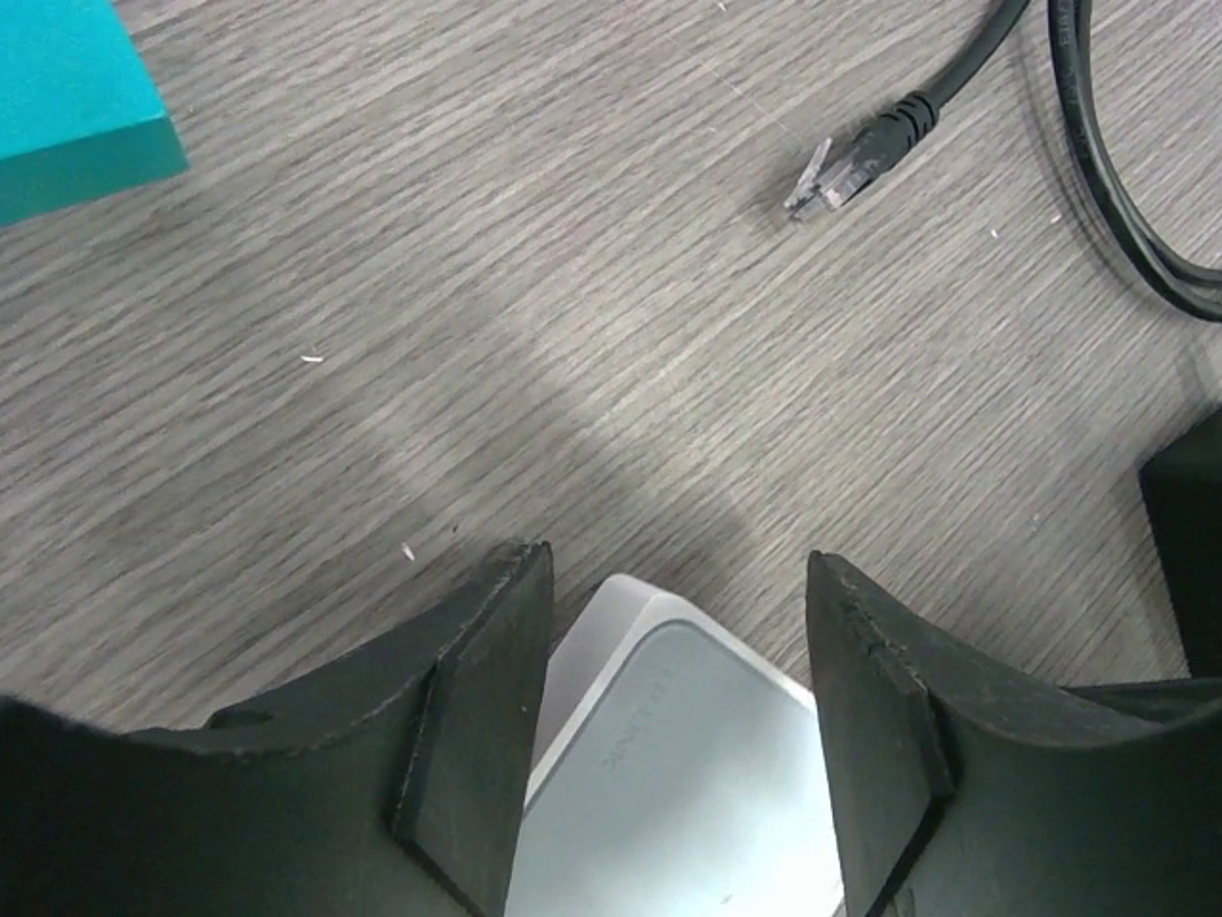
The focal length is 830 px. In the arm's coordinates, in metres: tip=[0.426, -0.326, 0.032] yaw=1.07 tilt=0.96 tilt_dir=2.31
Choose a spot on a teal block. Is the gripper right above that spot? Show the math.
Teal block: pixel (23, 113)
Going straight down, the gripper lands at: (647, 556)
Offset right in the picture ≈ -0.093 m
Offset up in the picture ≈ 0.059 m
Picture right, in the arm's axes = (cos(yaw), sin(yaw)) = (cos(1.07), sin(1.07)) = (0.480, 0.877)
Picture up, in the arm's axes = (-sin(yaw), cos(yaw)) = (-0.877, 0.480)
Move = offset right * picture right + offset up * picture up = -0.093 * (0.480, 0.877) + 0.059 * (-0.877, 0.480) = (-0.096, -0.053) m
Goal = tip + move = (0.426, -0.326) + (-0.096, -0.053) = (0.330, -0.379) m
Distance to move = sqrt((-0.096)^2 + (-0.053)^2) = 0.110 m
Lined up (within 0.02 m)? 0.110 >= 0.02, so no
